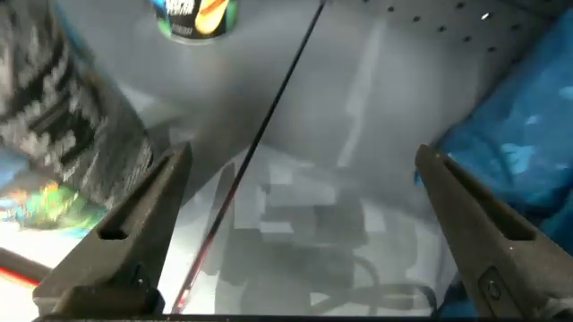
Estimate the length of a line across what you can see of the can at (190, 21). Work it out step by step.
Real size ≈ 6.2 cm
Opposite edges: (158, 21), (235, 21)
Size in the image = 235 - 158 = 77 px
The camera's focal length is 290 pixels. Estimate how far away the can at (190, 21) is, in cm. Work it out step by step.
Distance = focal length × real size / size in the image = 290 × 6.2 / 77 = 23.4 cm
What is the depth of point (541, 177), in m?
0.16
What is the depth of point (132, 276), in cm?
7.2
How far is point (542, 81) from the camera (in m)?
0.16
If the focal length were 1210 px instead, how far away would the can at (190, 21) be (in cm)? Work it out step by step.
Distance = focal length × real size / size in the image = 1210 × 6.2 / 77 = 97.4 cm
